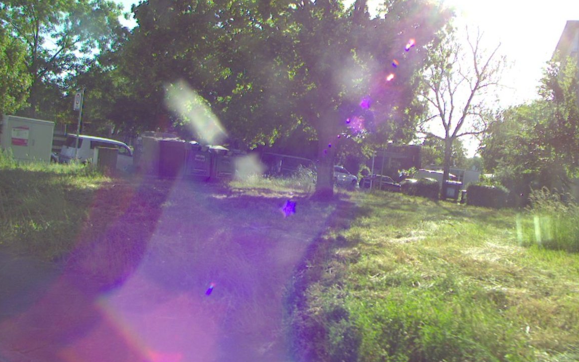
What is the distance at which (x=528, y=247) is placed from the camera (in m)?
10.2

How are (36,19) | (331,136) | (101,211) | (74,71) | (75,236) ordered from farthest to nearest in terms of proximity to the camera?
(74,71) > (36,19) > (331,136) > (101,211) > (75,236)

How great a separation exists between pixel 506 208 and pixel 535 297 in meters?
27.9

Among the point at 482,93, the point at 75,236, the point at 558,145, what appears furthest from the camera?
the point at 482,93

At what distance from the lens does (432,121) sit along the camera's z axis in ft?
129

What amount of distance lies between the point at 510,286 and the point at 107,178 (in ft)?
41.4

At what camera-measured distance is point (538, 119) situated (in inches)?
843

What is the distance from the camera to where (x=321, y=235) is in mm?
8287

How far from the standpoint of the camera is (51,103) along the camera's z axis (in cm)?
3165

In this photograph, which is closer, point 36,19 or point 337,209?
point 337,209

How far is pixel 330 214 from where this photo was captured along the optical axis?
12292 millimetres

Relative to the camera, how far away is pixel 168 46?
1375 centimetres

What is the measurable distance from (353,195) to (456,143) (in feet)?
66.0

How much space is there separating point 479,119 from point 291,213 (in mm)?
28546

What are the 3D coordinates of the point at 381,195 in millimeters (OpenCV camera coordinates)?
(5284, 768, 28308)

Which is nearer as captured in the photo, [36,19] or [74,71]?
[36,19]

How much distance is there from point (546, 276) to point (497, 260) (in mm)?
1190

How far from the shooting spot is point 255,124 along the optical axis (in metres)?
14.6

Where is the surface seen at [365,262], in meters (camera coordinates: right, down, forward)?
(0.96, 0.98, 6.18)

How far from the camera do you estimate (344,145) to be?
48061 millimetres

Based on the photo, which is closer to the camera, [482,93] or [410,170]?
[482,93]

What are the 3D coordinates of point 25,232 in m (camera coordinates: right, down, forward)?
(-3.36, 0.63, 6.45)

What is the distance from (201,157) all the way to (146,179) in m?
3.31
